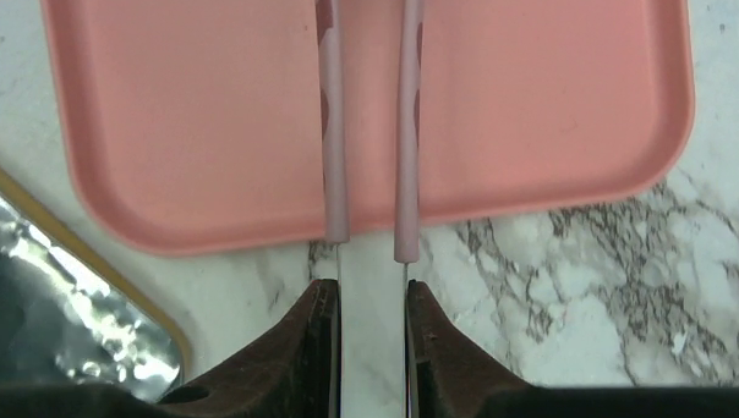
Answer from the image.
I want the one farther from the camera, the spot at (332, 330) or the spot at (701, 347). Answer in JSON.
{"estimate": "spot at (701, 347)"}
Estimate the distance from the camera to the spot at (289, 248). [centimeters] Answer in JSON.
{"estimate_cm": 19.9}
From the spot at (701, 347), how far is the spot at (445, 208) (centimeters)? Answer in JSON.
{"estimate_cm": 12.0}
